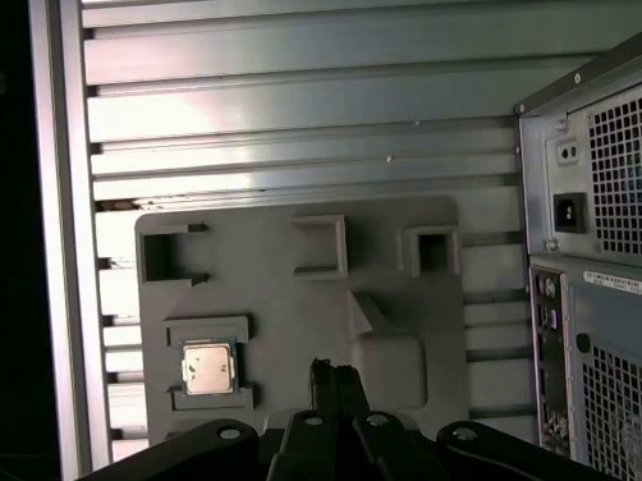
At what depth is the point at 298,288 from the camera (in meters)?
0.34

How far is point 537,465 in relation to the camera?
0.312 feet

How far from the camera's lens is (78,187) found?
0.35 meters

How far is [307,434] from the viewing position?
10.8 centimetres

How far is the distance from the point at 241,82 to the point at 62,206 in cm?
15.1

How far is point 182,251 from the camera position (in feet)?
1.12

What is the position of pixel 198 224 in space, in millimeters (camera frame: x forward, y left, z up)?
(327, 79, 10)

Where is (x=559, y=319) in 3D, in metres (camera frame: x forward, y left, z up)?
(0.305, -0.142, -0.047)

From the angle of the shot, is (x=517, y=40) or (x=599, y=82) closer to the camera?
(x=599, y=82)

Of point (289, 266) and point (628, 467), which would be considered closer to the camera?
point (628, 467)

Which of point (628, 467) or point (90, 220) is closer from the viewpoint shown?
point (628, 467)

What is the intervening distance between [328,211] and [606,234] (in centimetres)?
16.5

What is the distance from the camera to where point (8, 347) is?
1188mm

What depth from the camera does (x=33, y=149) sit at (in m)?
1.17

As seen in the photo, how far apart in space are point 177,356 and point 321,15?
0.822 feet

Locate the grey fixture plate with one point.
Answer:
[290, 307]

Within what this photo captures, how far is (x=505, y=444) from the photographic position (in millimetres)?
104

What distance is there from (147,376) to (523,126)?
0.30 m

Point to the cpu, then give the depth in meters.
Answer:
(209, 367), 0.330 meters
